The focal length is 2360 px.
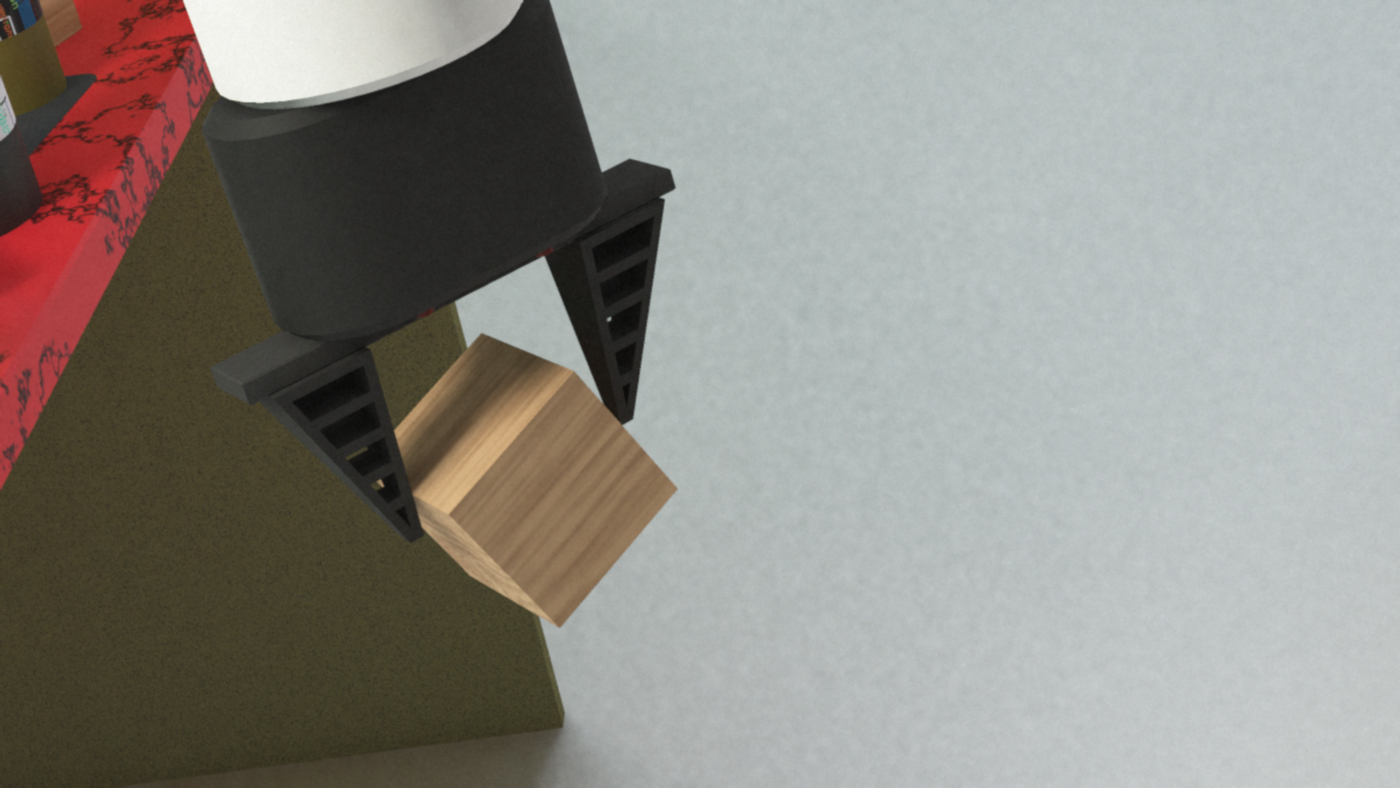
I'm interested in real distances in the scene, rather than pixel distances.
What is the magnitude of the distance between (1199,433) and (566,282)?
1.629 m

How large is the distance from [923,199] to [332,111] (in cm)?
217.9

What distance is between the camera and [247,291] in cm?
174.6

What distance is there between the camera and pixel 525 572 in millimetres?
576

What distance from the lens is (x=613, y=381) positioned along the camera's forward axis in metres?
0.601

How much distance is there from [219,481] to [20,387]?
87.8 cm

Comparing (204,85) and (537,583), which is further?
(204,85)

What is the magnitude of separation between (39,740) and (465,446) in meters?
1.498

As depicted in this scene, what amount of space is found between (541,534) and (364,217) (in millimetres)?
95

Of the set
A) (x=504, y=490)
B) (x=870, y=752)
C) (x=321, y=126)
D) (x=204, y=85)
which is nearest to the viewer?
(x=321, y=126)

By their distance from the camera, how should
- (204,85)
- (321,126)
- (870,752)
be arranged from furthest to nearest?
(870,752) → (204,85) → (321,126)

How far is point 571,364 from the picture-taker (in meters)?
2.484

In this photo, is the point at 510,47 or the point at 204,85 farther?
the point at 204,85

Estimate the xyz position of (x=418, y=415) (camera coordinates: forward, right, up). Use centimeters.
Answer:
(59.8, -7.1, -0.5)

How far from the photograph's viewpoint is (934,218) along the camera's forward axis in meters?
2.622

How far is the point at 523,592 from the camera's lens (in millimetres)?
579

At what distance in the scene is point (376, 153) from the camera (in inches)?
20.78

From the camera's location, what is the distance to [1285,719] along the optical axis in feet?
5.858

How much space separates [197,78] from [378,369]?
543 mm

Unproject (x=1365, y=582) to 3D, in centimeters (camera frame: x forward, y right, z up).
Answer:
(191.3, 53.9, -15.3)

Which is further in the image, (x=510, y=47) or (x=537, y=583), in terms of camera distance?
(x=537, y=583)

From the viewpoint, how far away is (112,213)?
3.598ft

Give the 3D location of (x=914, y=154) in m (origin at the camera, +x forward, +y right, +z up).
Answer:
(2.777, 0.252, 0.282)
